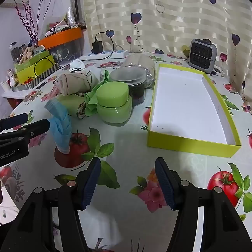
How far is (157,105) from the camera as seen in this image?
0.226m

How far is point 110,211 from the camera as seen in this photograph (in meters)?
0.111

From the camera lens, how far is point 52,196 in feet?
0.196

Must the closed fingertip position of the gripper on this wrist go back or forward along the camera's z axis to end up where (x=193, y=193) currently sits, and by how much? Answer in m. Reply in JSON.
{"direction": "back", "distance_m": 0.070}

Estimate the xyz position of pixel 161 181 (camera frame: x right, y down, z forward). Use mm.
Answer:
(30, 47, 90)

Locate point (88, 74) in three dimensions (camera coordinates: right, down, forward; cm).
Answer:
(-7.9, -11.1, 22.8)

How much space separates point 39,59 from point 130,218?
727 millimetres

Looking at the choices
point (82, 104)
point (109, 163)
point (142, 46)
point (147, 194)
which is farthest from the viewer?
point (142, 46)

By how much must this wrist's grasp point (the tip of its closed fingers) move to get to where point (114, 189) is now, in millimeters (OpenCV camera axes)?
(-16, 36, 3)

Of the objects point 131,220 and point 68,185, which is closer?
point 68,185

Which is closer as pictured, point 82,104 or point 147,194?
point 147,194

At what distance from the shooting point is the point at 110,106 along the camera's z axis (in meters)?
0.168

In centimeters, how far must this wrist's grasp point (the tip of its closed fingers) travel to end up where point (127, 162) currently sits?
2.8

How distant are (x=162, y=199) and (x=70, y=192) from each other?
0.105 m

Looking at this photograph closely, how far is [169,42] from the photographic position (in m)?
0.460

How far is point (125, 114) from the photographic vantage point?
185 millimetres

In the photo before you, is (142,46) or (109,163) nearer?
(109,163)

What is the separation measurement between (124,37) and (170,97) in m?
0.511

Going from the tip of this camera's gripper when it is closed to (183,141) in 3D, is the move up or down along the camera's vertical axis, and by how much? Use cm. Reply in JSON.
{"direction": "up", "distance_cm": 2.2}

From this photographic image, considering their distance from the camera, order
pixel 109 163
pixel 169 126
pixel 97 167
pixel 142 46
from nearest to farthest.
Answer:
pixel 97 167
pixel 109 163
pixel 169 126
pixel 142 46

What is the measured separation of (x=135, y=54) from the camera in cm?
29.0

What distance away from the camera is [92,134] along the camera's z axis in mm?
192

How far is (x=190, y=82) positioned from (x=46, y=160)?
39.2 centimetres

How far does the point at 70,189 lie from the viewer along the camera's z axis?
6.5 centimetres

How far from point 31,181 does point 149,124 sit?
0.207m

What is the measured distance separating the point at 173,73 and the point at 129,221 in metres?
0.375

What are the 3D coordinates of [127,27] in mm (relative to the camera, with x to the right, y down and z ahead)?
(9, -510, 461)
